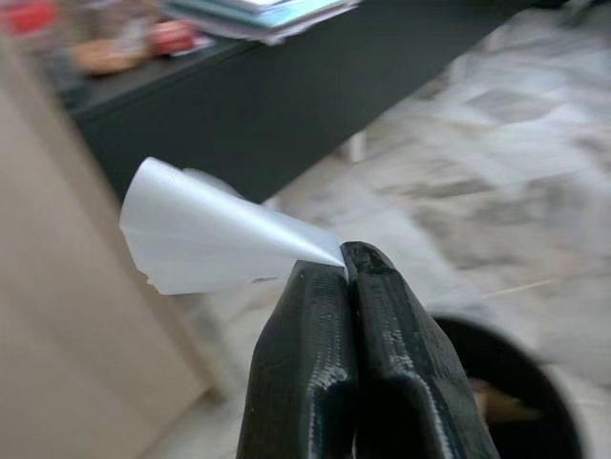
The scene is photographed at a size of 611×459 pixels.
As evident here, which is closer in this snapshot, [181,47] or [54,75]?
[54,75]

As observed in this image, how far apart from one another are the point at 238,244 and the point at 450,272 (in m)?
0.90

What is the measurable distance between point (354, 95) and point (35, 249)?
2.335ft

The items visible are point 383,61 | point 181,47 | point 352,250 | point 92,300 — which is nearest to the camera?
point 352,250

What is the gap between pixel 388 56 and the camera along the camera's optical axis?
2.962ft

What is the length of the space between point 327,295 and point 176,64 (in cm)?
58.1

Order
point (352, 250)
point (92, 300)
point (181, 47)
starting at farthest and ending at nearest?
point (181, 47) → point (92, 300) → point (352, 250)

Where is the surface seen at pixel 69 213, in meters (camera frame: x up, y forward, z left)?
(0.010, 0.352, 0.217)

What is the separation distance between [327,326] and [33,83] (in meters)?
0.33

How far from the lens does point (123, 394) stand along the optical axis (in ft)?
1.66

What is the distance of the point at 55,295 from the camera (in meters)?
0.38

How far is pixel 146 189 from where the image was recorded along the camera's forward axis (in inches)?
3.32

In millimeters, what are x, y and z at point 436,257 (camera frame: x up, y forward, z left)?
(-78, 933, -313)

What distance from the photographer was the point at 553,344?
801 millimetres

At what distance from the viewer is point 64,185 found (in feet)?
1.11

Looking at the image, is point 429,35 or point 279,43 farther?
point 429,35

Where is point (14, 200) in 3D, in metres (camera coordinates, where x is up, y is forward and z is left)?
(0.020, 0.315, 0.238)

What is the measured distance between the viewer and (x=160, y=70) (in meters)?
0.55

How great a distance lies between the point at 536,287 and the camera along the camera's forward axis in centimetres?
86.9

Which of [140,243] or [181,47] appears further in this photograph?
[181,47]

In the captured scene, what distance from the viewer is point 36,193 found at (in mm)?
324

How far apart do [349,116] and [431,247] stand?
0.38 m

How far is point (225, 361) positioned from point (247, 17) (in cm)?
64.6
